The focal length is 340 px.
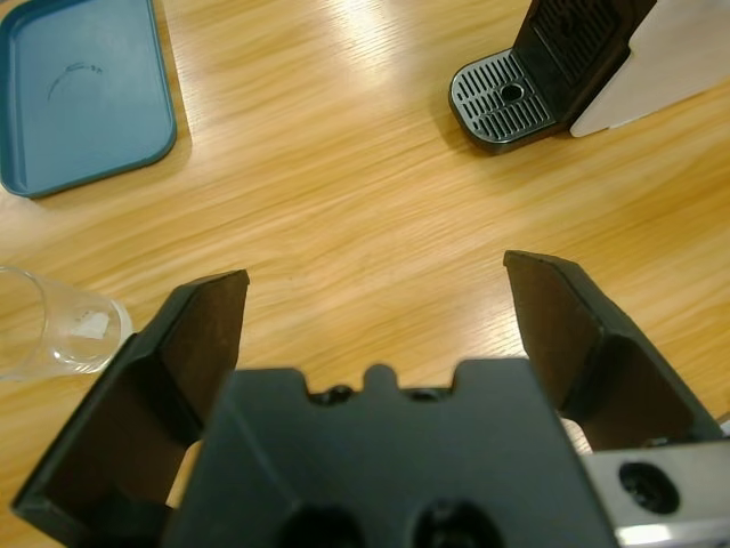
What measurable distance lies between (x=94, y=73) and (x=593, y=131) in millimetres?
488

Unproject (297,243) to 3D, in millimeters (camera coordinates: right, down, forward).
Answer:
(-67, -46, 301)

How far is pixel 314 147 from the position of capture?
317 millimetres

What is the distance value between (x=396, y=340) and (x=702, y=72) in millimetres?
349

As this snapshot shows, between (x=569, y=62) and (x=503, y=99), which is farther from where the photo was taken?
(x=503, y=99)

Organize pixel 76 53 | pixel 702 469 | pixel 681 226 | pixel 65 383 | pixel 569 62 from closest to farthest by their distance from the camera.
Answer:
pixel 702 469
pixel 569 62
pixel 65 383
pixel 681 226
pixel 76 53

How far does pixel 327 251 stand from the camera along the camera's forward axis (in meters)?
0.30

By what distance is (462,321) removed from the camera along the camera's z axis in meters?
0.29

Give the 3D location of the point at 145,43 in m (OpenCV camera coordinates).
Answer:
(-0.227, -0.252, 0.331)

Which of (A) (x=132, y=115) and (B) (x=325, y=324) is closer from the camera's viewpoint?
(B) (x=325, y=324)

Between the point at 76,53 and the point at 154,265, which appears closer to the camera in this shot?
the point at 154,265

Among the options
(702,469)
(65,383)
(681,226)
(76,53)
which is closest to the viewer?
(702,469)

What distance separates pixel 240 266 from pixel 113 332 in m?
0.11

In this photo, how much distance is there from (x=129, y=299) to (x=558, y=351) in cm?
32.8

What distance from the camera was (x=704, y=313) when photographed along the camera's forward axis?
0.958 feet

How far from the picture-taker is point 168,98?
0.32 m

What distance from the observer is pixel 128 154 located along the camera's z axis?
31.1 cm

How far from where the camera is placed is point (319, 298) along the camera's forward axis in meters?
0.29

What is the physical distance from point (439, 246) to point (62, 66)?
41.9 cm

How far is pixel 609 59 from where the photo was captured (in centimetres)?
22.9

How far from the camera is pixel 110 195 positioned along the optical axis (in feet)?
1.01

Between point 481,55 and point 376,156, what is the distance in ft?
0.50

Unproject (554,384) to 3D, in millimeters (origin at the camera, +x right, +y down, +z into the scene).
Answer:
(50, 24, 92)
